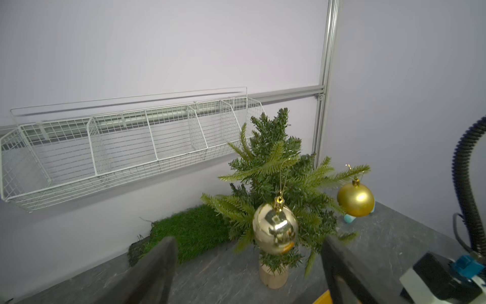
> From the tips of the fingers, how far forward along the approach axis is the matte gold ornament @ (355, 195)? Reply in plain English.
16.7cm.
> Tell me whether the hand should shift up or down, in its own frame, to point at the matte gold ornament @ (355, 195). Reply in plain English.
You'd move down.
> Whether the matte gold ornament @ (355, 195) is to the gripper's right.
yes
